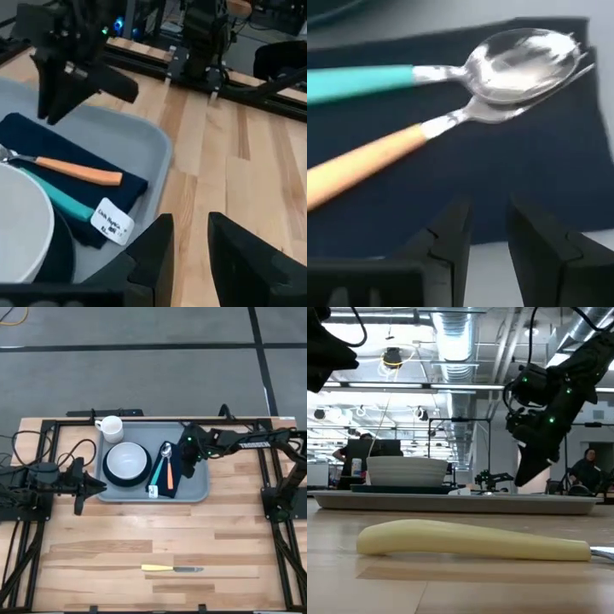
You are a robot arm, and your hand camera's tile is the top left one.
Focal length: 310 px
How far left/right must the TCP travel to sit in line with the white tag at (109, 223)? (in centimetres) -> left: 7.4 centimetres
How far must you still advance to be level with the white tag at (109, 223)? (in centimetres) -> ~20.5 centimetres
